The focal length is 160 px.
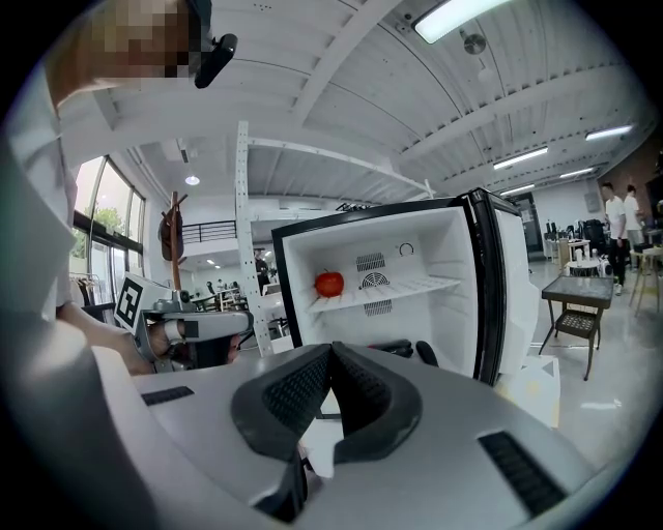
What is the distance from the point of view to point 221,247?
4382 mm

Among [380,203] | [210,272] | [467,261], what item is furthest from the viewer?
[210,272]

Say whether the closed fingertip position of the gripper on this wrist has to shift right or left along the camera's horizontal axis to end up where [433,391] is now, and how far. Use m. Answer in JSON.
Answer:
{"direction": "right", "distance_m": 0.048}

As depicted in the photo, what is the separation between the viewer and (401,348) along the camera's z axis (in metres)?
0.426

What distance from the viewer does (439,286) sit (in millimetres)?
301

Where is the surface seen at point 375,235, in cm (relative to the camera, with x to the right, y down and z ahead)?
(11.1, -7.5, 39.5)

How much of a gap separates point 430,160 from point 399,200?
173.1cm

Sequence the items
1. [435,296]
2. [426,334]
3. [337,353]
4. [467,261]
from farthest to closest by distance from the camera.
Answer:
[426,334] → [435,296] → [467,261] → [337,353]

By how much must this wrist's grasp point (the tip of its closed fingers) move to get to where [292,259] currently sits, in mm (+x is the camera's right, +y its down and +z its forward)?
(-74, -63, 200)

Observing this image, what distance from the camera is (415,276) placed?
1.518 feet

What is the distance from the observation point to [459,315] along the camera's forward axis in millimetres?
309

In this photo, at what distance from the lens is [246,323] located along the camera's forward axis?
0.533 feet

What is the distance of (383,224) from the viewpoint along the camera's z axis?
0.967 feet

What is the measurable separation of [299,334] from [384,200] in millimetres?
1917

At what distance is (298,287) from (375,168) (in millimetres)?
1185

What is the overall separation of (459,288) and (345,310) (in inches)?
13.02

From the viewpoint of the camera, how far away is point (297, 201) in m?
1.402

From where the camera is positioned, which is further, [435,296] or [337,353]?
[435,296]

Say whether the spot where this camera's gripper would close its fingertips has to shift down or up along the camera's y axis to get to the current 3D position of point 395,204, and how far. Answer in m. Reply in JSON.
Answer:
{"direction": "up", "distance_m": 0.167}

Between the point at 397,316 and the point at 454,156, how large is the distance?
367.4 centimetres

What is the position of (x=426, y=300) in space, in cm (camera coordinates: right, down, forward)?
(30.6, 12.0, 46.2)

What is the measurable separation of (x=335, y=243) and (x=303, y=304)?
0.182 m

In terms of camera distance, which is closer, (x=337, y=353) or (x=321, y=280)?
(x=337, y=353)

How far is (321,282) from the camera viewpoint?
0.430 meters

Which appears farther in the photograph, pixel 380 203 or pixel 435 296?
pixel 380 203

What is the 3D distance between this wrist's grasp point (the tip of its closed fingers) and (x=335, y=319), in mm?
411

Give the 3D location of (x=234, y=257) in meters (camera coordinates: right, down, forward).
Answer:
(-3.069, -0.219, 4.411)
